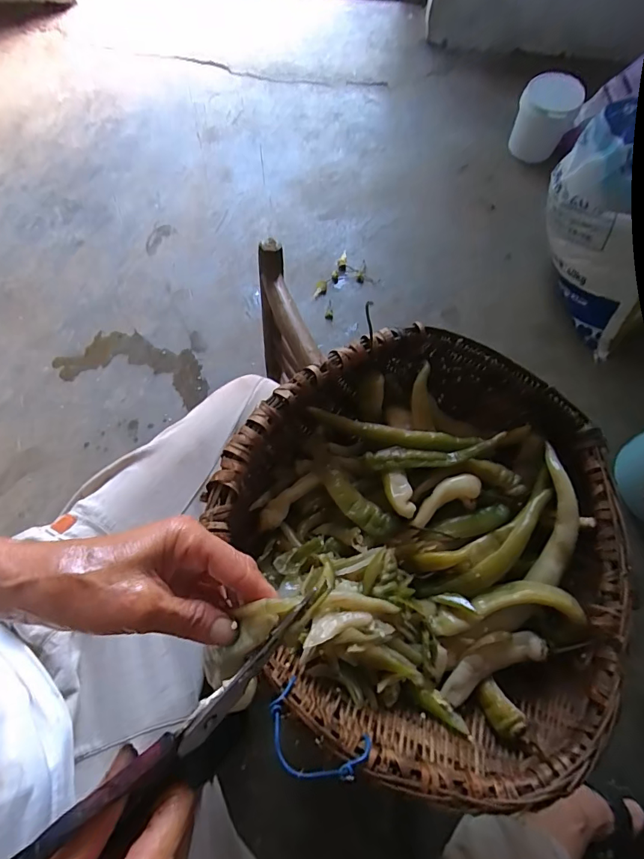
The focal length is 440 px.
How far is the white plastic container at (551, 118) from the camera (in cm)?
110.4
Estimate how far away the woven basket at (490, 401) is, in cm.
39.7
